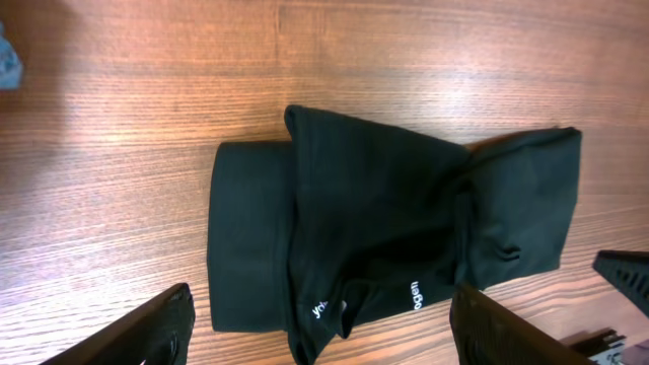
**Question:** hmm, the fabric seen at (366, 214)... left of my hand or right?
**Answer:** Right.

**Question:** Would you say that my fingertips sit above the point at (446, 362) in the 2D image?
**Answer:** Yes.

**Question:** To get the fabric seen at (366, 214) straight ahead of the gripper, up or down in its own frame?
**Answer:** Down.

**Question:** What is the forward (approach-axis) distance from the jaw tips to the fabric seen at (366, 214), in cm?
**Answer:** 17.3 centimetres.

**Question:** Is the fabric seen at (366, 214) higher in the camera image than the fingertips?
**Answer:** Yes.

